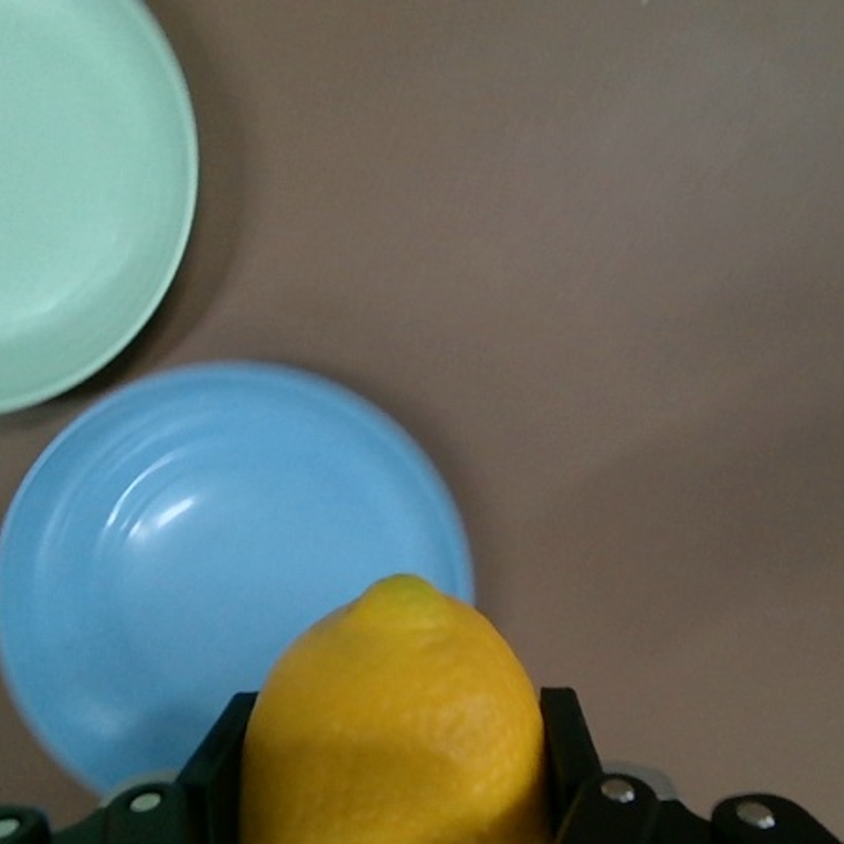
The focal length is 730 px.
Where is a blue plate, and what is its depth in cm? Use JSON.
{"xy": [223, 503], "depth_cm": 32.5}
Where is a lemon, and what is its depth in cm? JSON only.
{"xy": [394, 771], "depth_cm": 11.8}
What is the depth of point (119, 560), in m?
0.324
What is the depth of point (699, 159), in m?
0.320
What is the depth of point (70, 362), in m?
0.310
